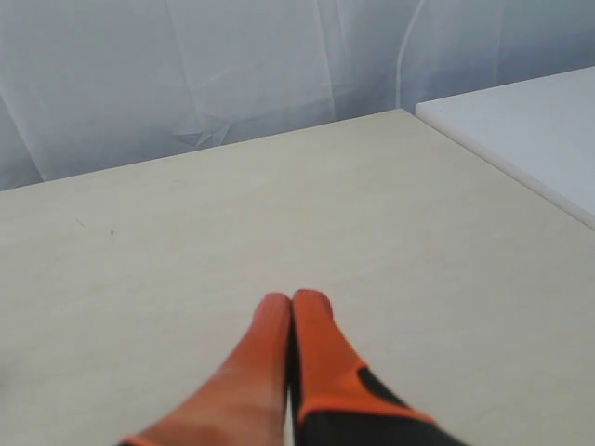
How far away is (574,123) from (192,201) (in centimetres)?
49.6

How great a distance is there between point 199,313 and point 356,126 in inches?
15.96

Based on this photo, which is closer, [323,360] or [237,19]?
[323,360]

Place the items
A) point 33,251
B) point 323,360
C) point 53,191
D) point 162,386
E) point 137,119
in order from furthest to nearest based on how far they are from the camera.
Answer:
point 137,119
point 53,191
point 33,251
point 162,386
point 323,360

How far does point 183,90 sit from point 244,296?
1.302 feet

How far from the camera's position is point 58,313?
40.7 cm

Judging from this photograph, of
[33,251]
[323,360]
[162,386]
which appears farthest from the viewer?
[33,251]

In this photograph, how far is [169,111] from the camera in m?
0.693

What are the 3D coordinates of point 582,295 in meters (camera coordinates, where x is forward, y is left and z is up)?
(0.359, -0.222, -0.072)

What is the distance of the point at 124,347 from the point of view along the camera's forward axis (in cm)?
36.4

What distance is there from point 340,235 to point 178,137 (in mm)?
370

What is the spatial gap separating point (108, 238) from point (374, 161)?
33.0cm

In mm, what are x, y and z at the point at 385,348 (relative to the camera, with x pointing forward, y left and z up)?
(335, -65, -106)

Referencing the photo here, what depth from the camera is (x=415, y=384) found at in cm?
30.8

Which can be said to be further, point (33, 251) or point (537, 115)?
point (537, 115)

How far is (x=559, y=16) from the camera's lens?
0.768 metres

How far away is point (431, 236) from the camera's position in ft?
1.444

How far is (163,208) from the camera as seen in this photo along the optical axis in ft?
1.786

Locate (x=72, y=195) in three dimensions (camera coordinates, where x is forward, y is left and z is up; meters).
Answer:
(0.598, 0.289, 0.010)

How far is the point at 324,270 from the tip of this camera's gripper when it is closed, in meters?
0.298

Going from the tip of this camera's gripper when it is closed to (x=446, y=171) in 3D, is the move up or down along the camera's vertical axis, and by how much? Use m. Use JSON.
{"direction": "up", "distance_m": 0.070}

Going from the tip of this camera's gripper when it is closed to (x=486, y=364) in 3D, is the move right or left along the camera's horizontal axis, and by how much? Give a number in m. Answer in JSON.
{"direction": "right", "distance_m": 0.130}

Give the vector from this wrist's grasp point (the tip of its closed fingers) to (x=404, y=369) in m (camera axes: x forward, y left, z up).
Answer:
(0.199, -0.076, -0.083)

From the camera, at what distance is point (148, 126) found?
2.286 ft

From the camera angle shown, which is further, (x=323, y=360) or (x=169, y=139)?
(x=169, y=139)

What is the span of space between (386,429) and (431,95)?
31.01 inches

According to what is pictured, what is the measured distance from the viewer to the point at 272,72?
0.701 m
